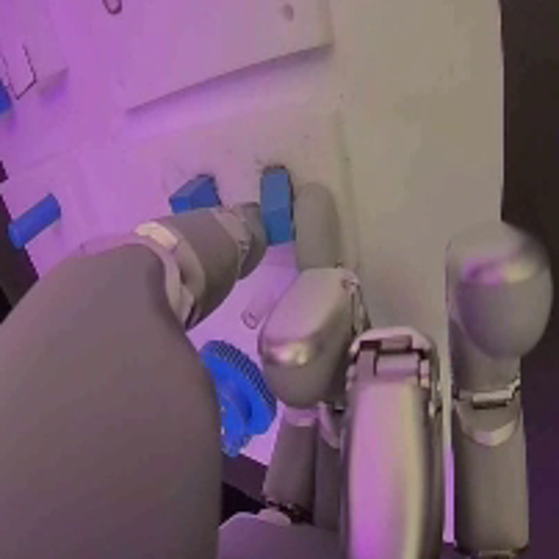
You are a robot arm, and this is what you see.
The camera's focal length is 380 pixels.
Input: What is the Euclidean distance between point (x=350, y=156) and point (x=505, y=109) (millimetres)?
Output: Around 52 mm, point to point.
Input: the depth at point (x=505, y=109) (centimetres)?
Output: About 9.4 cm from the camera.
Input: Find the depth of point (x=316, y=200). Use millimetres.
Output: It's about 126 mm away.
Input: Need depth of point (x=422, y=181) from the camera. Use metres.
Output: Approximately 0.117 m.
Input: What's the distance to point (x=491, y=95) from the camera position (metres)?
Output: Point (x=491, y=95) sits about 0.094 m away.
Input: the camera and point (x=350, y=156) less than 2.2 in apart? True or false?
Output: False
